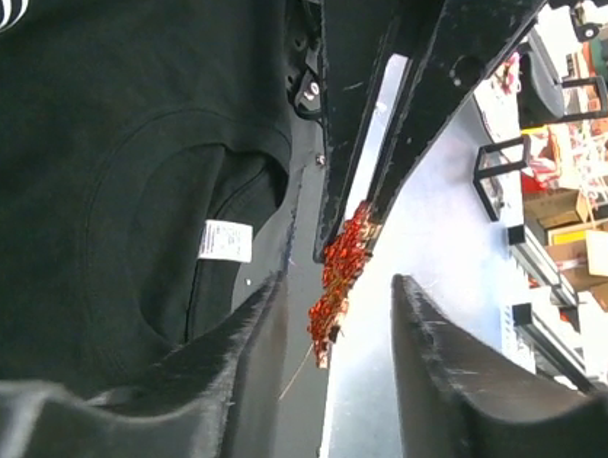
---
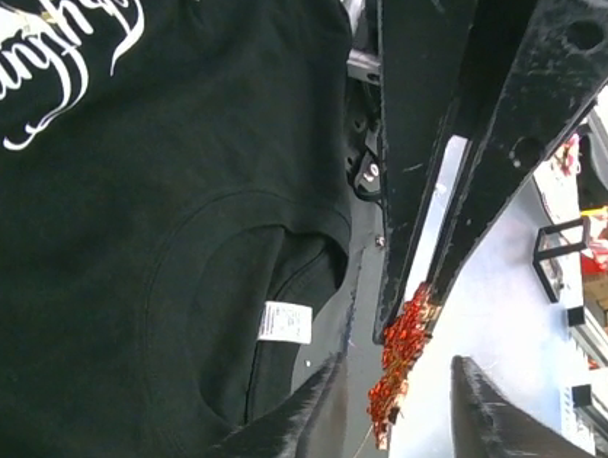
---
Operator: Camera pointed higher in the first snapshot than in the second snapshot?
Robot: No
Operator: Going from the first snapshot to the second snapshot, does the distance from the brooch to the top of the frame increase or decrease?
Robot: Increase
